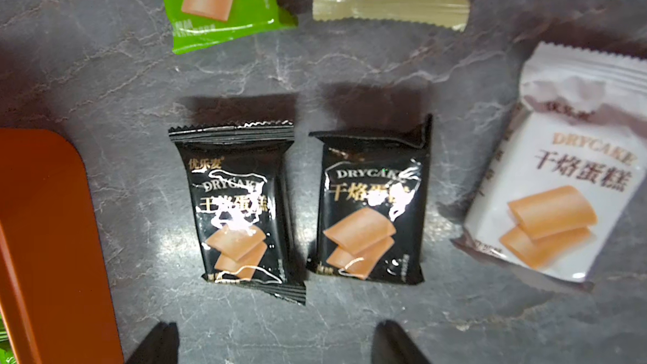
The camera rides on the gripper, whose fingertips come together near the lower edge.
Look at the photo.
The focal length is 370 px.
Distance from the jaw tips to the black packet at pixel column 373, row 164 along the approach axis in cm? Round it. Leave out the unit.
6

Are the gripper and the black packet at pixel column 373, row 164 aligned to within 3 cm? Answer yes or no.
No.

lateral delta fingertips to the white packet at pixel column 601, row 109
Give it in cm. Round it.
12 to the right

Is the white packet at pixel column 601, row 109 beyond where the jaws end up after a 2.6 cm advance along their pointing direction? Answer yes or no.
Yes.

